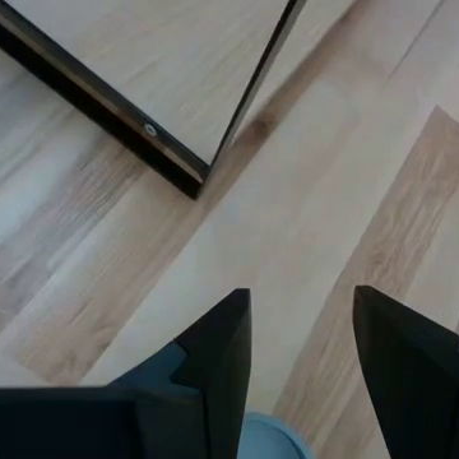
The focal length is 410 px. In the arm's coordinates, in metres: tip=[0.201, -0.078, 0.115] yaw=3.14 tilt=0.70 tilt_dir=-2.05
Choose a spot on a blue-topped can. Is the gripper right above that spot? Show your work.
Blue-topped can: at (267, 437)
Spot straight below the gripper: (200, 326)
Error right in the image ≈ 0.018 m
Error up in the image ≈ -0.048 m
Image right, in the arm's axes = (cos(yaw), sin(yaw)) = (cos(3.14), sin(3.14)) = (-1.000, 0.002)
Image up, in the arm's axes = (-sin(yaw), cos(yaw)) = (-0.002, -1.000)
Move = error right × image right + error up × image up = 0.018 × (-1.000, 0.002) + (-0.048) × (-0.002, -1.000) = (-0.018, 0.048) m
New position = tip + move = (0.201, -0.078) + (-0.018, 0.048) = (0.183, -0.030) m
Length of the move = √((-0.018)² + 0.048²) = 0.051 m
Lined up (within 0.02 m)? 0.051 ≥ 0.02, so no
